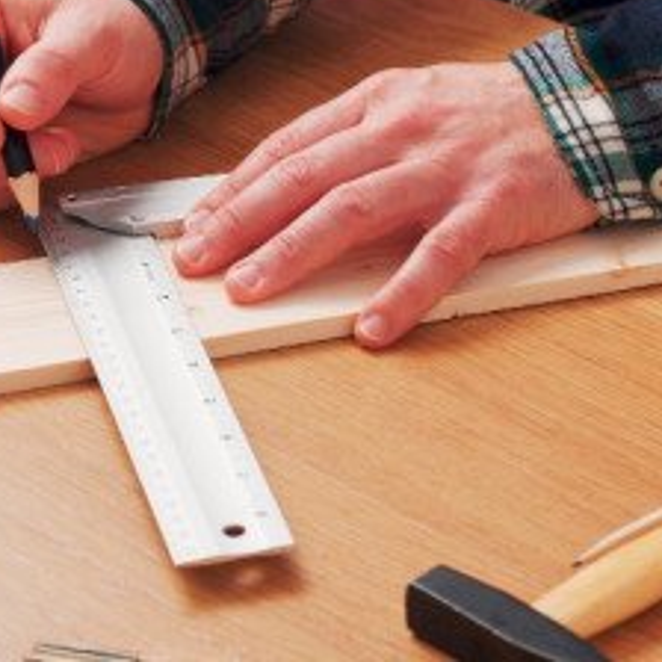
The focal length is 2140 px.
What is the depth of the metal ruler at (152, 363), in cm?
100.7
